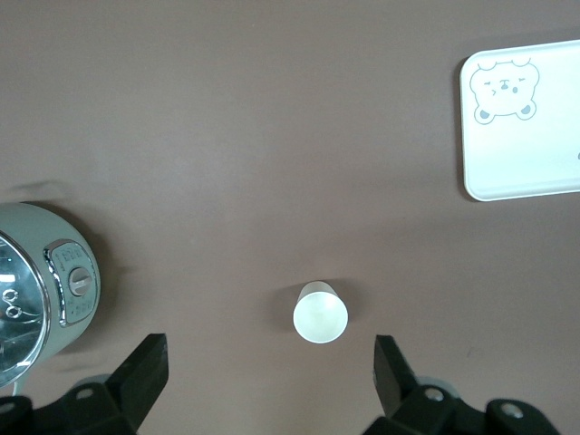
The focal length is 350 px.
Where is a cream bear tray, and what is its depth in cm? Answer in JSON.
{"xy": [535, 136], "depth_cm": 53.3}
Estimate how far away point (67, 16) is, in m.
0.523
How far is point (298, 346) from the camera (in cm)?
58.9
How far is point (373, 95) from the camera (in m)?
0.531
